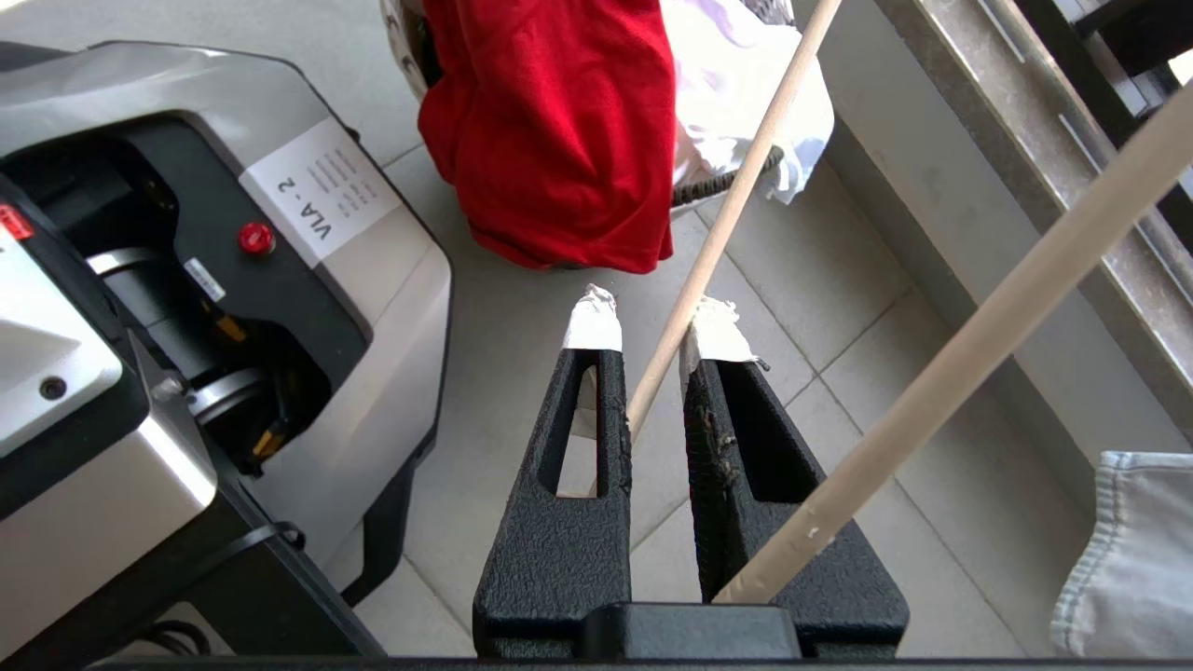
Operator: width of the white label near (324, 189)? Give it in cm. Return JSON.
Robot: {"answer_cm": 9.7}
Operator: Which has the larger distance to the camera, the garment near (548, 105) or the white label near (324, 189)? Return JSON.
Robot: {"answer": "white label"}
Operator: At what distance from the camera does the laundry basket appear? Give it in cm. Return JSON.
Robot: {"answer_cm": 49.3}
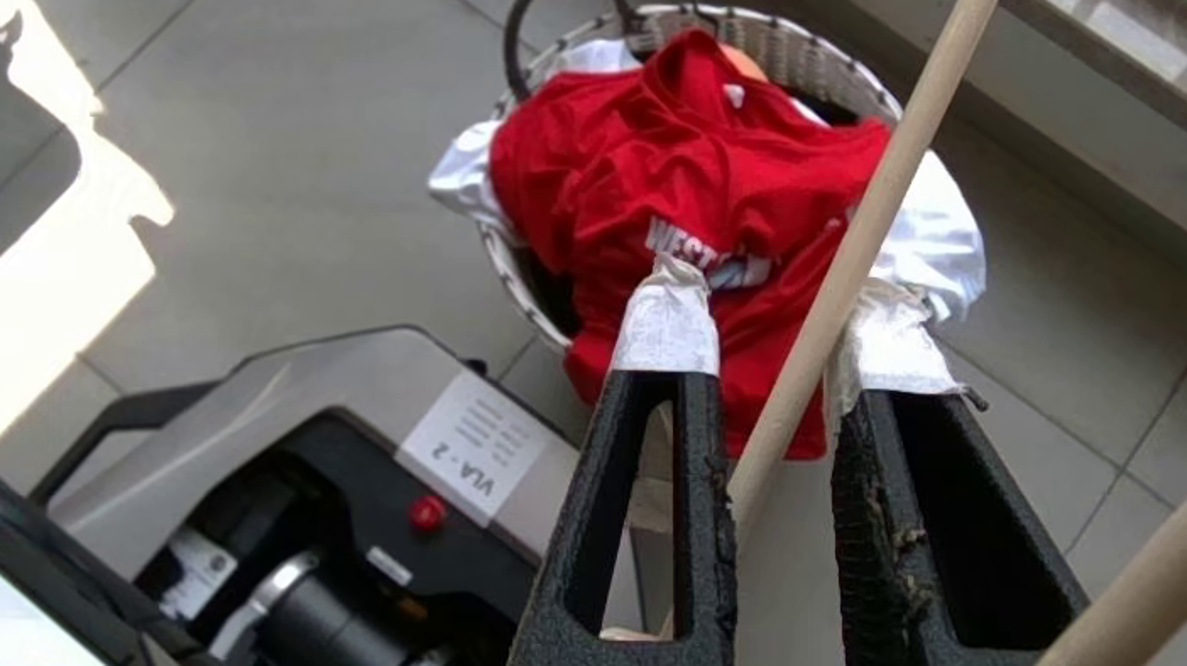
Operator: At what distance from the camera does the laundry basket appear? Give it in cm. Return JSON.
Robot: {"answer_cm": 95.0}
